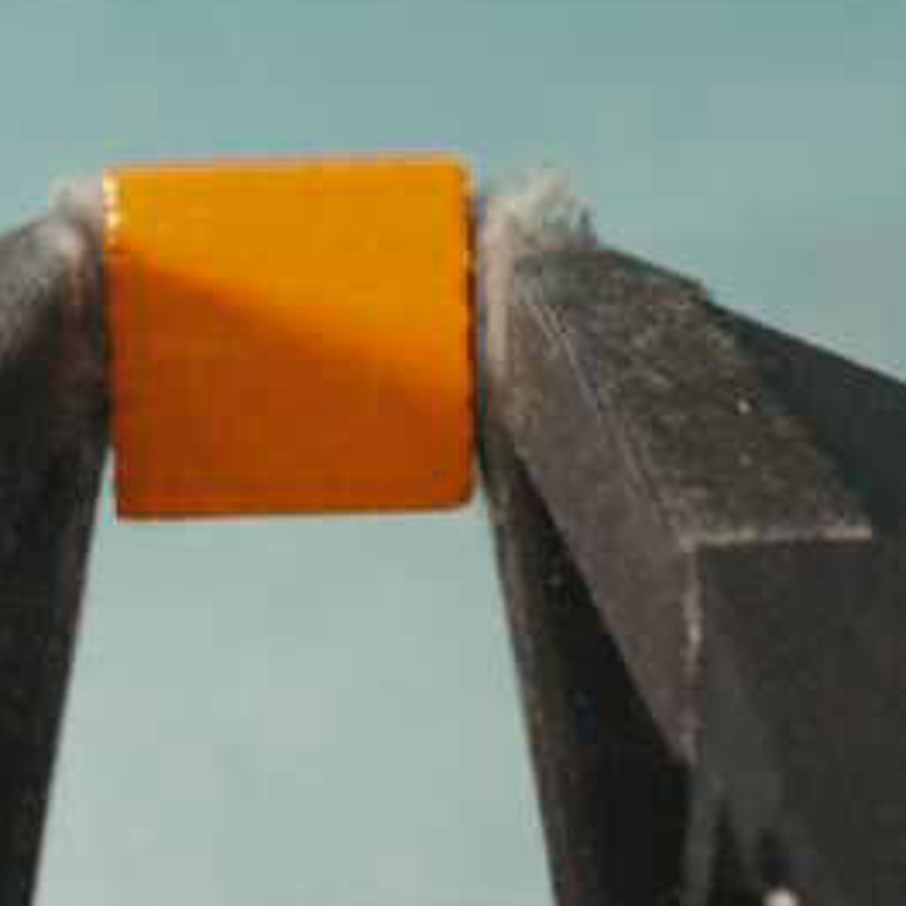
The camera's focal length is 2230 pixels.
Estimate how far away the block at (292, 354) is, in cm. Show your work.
Actual size ≈ 2.4 cm
Opposite edges: (287, 163), (298, 516)
Size in the image = √((298 - 287)² + (516 - 163)²) = 353 px
Depth = focal length × actual size / size in the image = 2230 × 2.4 / 353 = 15.2 cm
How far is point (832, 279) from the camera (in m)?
0.248
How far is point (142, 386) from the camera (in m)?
0.153
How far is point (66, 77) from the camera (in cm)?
24.7
